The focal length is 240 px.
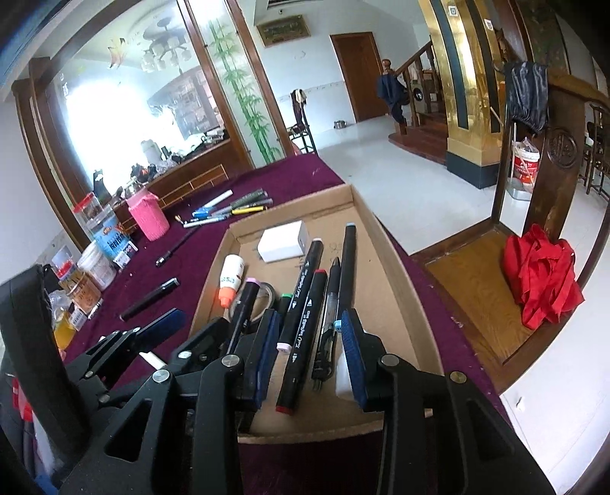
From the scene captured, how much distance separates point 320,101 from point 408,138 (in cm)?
221.1

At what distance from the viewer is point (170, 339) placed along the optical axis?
25.9 centimetres

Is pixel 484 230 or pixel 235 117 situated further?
pixel 235 117

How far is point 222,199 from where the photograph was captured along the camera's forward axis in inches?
22.84

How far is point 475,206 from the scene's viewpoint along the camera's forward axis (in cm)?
136.6

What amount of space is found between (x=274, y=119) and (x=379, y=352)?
1.37 metres

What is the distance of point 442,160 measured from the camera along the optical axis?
189.4 cm

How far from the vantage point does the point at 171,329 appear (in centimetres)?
17.1

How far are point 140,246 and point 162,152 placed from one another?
892 millimetres

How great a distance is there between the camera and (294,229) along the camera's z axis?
0.960ft

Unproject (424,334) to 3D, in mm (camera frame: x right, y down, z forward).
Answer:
(79, 52, 137)

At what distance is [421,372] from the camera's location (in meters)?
0.07

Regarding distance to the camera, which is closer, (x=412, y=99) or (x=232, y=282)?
(x=232, y=282)

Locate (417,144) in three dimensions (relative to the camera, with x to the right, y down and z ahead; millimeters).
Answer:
(1305, -1334, 2299)

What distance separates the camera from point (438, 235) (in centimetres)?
128.3

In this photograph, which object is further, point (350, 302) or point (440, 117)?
point (440, 117)

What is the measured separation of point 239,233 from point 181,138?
1.21 metres
